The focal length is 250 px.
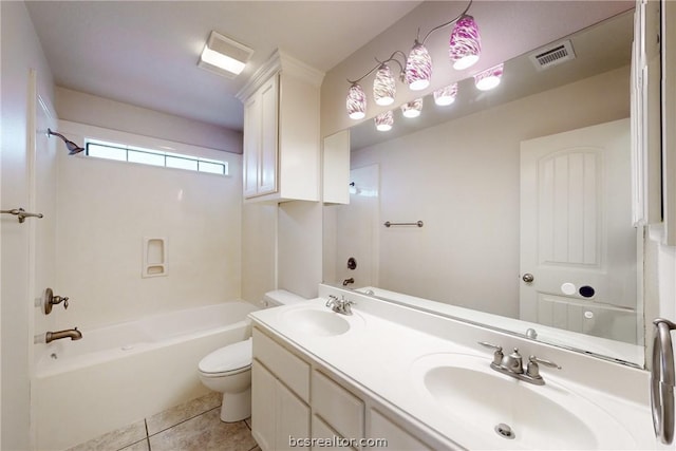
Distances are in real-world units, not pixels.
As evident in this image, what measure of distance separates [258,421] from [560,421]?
4.55 ft

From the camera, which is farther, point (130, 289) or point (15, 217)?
point (130, 289)

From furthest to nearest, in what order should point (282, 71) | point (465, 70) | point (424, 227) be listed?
point (282, 71) > point (424, 227) > point (465, 70)

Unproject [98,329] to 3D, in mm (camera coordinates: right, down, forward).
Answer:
(-2071, 896, 2189)

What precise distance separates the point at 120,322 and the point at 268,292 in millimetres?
1347

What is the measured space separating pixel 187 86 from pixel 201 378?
2.18m

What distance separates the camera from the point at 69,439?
1.52 m

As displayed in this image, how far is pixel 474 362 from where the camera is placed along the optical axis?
3.10ft

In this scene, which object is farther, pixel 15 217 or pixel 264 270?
pixel 264 270

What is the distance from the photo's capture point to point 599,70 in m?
0.88

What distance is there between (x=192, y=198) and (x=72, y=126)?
1040 millimetres

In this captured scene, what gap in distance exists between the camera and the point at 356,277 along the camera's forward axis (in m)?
1.72

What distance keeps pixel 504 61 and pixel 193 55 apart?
71.6 inches

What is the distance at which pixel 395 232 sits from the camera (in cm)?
151

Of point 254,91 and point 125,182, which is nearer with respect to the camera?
point 254,91

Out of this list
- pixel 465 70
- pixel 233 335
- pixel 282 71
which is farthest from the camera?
pixel 233 335

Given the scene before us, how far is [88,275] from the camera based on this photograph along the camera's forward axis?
2189mm

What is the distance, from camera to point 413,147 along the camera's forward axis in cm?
142

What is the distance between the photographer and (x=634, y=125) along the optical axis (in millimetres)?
674

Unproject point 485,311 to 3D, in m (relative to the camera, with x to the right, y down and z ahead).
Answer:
(0.66, 0.39, 1.14)

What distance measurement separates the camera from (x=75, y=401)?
1554mm

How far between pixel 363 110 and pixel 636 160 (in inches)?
48.2

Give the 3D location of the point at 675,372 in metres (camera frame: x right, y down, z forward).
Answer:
(0.56, 0.25, 0.42)
